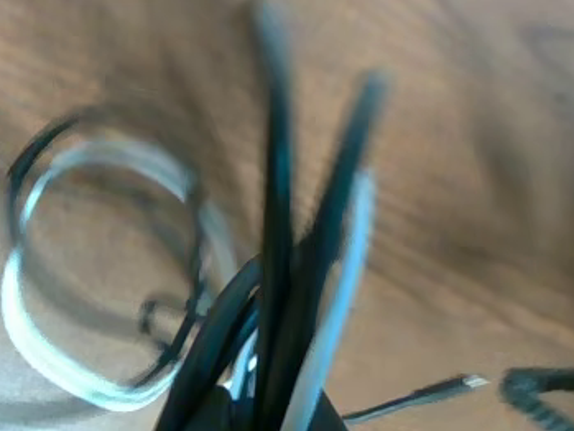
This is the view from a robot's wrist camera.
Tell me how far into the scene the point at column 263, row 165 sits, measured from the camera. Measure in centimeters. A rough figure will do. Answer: 34 centimeters
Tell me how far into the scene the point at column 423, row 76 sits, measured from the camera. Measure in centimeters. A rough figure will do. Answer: 41 centimeters
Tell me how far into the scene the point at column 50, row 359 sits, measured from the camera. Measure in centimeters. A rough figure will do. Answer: 28 centimeters
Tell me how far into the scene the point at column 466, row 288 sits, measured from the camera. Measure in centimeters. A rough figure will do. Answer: 41 centimeters
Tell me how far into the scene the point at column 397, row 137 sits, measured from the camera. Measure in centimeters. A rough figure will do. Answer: 39 centimeters
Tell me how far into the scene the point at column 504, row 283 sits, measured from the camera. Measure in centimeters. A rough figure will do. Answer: 43 centimeters
